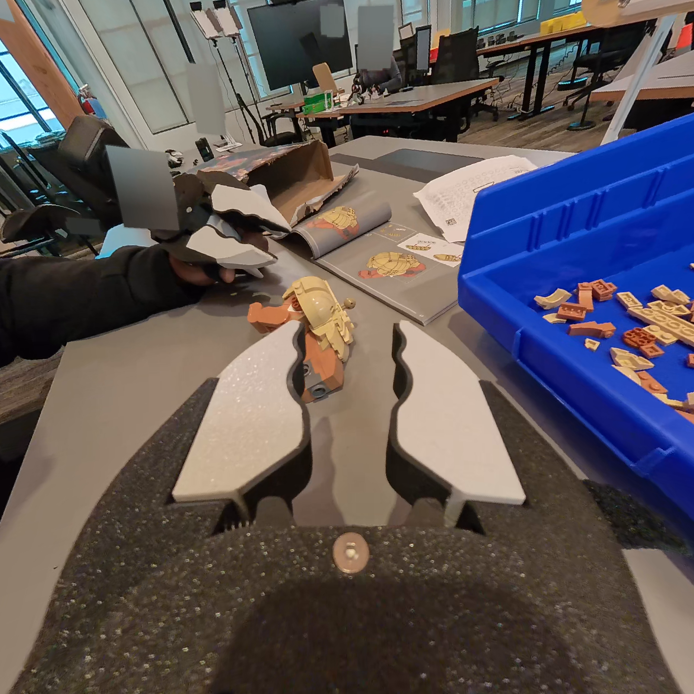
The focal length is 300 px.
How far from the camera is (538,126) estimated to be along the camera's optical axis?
3.484 m

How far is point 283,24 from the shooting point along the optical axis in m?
4.649

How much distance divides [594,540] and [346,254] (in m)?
0.354

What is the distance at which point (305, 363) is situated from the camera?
0.739 ft

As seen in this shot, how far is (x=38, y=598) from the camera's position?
0.546 ft

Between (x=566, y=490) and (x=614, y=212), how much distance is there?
24.1 centimetres

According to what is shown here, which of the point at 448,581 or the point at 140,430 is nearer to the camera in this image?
the point at 448,581

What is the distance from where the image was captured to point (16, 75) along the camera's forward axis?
13.035 feet

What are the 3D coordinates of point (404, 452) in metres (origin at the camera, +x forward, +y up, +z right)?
(0.071, -0.025, 0.014)

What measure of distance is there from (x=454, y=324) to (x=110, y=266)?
0.384 m

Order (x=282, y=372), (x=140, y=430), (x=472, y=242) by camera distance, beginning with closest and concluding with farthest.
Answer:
1. (x=282, y=372)
2. (x=472, y=242)
3. (x=140, y=430)

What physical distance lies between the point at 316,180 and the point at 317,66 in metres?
3.352

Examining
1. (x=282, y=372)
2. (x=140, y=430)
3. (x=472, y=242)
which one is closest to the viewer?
(x=282, y=372)

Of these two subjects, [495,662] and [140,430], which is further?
[140,430]

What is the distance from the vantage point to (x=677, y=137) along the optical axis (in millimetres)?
189

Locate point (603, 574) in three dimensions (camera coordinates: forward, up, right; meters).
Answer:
(0.051, -0.039, 0.044)

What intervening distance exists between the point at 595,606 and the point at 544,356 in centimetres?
13.0

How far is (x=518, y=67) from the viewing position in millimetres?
4875

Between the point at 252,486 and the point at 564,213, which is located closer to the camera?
the point at 252,486

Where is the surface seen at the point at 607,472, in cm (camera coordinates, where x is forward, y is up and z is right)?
(15.1, -6.3, 13.1)

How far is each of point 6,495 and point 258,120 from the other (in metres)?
5.769

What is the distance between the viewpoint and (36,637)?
153mm

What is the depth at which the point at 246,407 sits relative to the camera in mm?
82
